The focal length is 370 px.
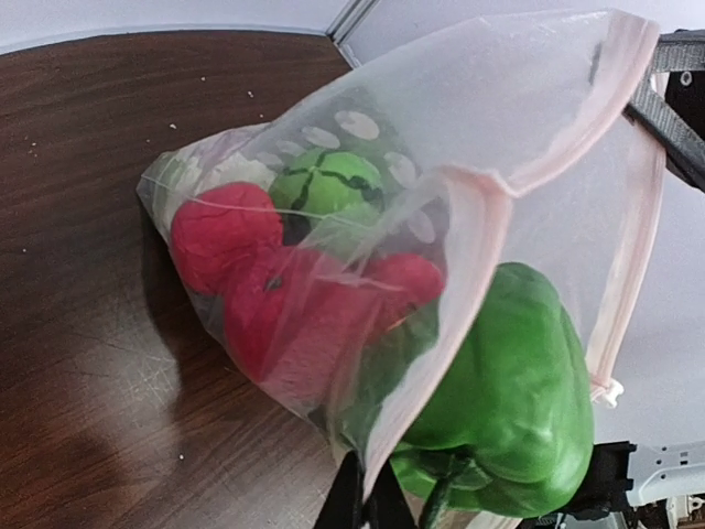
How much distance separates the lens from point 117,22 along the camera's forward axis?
11.90 inches

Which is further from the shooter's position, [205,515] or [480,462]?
[205,515]

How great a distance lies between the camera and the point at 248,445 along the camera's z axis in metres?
0.250

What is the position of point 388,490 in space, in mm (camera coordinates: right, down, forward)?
(6, 47, 71)

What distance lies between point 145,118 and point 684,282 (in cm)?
68.6

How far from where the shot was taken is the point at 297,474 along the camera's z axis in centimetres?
26.2

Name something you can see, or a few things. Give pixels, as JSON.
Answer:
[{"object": "stiffer zipper", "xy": [468, 255]}, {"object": "bag", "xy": [529, 132]}]

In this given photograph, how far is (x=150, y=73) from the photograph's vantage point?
1.016 feet

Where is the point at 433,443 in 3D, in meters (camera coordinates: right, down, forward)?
(0.021, 0.050, 0.100)

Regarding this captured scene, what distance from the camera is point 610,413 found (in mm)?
521

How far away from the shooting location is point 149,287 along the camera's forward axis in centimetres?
24.9

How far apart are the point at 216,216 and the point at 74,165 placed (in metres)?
0.175

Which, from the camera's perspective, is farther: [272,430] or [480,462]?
[272,430]

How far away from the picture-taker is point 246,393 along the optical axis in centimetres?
26.6

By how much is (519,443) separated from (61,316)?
27.9 centimetres

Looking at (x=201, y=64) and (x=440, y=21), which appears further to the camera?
(x=440, y=21)

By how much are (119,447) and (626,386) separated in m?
0.674

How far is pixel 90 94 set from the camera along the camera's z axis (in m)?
0.261
